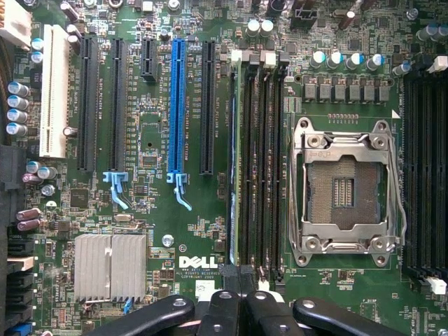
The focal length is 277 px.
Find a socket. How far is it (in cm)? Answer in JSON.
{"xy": [343, 189], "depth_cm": 19.1}
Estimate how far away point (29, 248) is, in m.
0.184
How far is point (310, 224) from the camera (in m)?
0.186
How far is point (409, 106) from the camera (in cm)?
19.3
